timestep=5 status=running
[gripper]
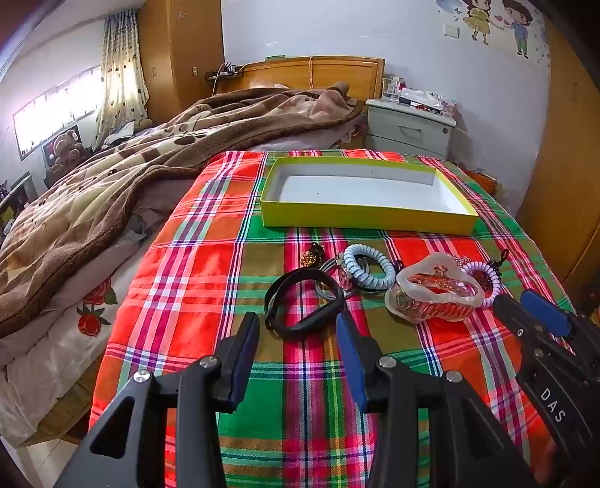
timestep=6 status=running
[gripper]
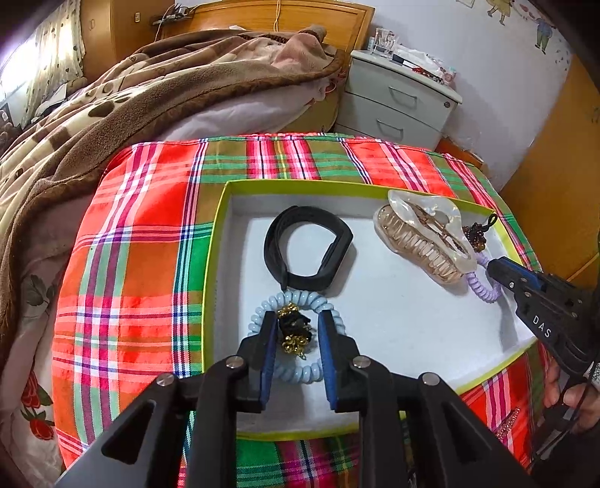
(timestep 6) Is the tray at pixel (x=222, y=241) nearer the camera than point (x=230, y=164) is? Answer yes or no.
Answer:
yes
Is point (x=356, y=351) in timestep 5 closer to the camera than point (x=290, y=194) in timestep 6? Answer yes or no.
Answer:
yes
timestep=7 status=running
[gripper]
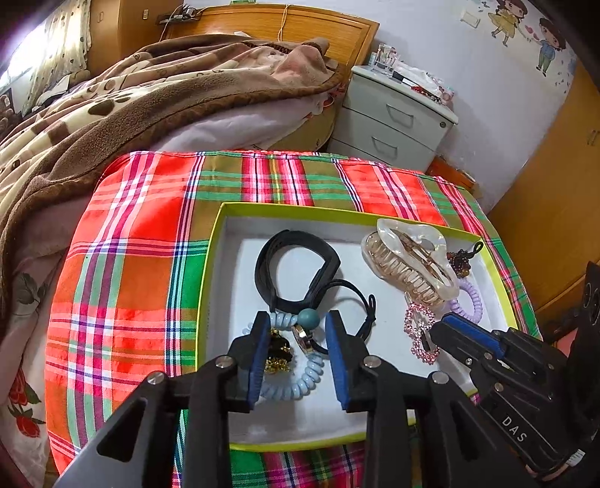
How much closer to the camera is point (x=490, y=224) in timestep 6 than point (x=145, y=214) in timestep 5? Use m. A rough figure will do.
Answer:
0.25
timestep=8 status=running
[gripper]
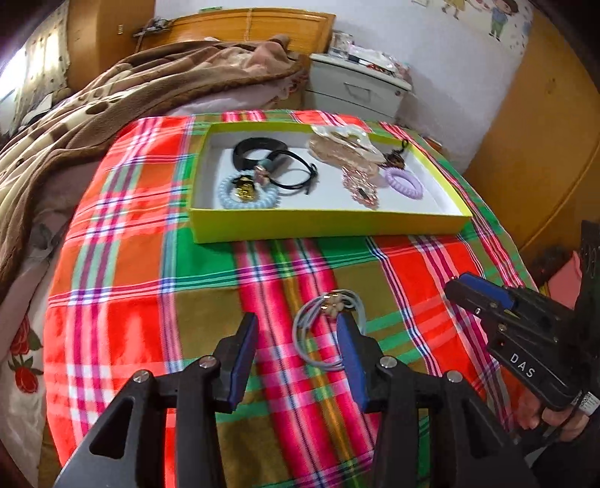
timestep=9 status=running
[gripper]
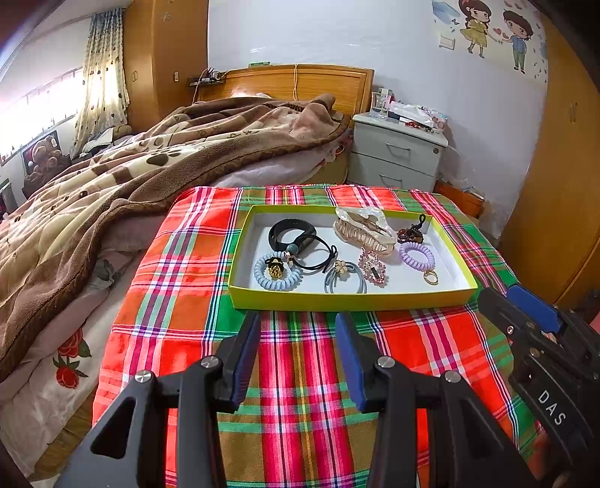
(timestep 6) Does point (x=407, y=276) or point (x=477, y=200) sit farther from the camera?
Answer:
point (x=477, y=200)
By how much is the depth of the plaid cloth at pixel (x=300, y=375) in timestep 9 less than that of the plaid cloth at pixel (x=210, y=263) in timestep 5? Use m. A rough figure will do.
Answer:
0.05
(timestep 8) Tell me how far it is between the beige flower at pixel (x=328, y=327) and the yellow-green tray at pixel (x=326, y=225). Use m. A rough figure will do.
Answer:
0.07
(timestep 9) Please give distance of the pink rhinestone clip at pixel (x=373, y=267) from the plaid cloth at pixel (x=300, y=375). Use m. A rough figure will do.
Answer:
0.16
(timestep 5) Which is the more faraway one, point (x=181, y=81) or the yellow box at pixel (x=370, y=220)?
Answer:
point (x=181, y=81)
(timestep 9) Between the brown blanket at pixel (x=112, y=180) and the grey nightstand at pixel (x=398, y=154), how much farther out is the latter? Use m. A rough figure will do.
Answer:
0.25
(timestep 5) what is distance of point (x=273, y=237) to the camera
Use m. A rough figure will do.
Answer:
0.25
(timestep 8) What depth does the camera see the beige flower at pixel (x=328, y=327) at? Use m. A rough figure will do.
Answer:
0.14
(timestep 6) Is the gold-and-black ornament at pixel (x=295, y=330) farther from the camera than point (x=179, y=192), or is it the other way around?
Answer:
point (x=179, y=192)
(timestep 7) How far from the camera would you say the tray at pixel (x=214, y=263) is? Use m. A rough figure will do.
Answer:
0.14
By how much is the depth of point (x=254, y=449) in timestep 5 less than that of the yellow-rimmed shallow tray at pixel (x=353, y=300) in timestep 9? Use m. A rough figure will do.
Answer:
0.11
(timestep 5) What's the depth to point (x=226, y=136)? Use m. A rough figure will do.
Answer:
0.55
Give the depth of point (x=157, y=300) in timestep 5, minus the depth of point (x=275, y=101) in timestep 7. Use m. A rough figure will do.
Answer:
-0.23
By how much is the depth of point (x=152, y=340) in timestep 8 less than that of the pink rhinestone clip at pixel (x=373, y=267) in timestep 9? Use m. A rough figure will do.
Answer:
0.15
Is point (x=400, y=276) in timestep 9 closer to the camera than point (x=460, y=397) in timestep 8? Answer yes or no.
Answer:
no
